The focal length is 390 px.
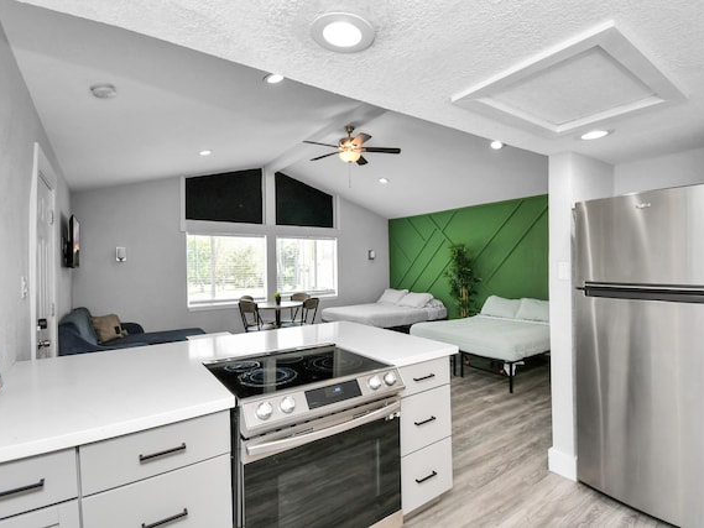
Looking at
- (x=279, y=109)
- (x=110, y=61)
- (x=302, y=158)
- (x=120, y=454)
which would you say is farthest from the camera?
(x=302, y=158)

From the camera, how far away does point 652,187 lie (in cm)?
268

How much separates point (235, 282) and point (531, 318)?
488cm

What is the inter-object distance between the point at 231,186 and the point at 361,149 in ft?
10.4

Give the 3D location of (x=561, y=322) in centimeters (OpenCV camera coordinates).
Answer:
(142, 39, 258)

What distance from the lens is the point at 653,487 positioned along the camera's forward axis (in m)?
2.02

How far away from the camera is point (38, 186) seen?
2674 mm

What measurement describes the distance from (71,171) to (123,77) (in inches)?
91.7

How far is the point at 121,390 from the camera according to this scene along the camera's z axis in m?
1.50

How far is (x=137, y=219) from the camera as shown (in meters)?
5.94

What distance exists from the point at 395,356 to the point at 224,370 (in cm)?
83

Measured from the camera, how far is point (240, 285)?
7.00 meters

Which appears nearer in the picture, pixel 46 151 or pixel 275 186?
pixel 46 151

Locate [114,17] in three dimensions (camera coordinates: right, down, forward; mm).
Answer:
(-706, -734, 1171)

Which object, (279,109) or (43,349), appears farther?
(279,109)

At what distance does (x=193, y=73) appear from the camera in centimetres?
266

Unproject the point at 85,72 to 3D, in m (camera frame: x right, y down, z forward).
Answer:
(-1.53, -1.10, 2.27)

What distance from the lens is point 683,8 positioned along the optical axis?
113cm

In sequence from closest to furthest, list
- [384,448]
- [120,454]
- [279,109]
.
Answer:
[120,454] < [384,448] < [279,109]

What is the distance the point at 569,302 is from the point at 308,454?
6.44 ft

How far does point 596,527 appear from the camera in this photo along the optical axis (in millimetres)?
2011

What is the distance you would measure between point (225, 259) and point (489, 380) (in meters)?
4.73
